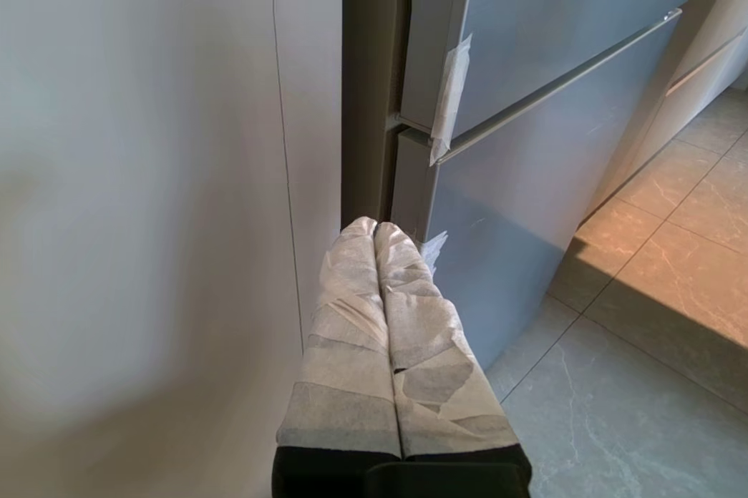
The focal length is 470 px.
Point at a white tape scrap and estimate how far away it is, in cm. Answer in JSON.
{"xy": [457, 56], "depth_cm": 36.1}
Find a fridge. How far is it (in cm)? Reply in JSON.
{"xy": [492, 84], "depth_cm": 43.5}
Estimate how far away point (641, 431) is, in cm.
106.2
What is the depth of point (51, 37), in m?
0.239
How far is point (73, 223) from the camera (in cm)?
30.0
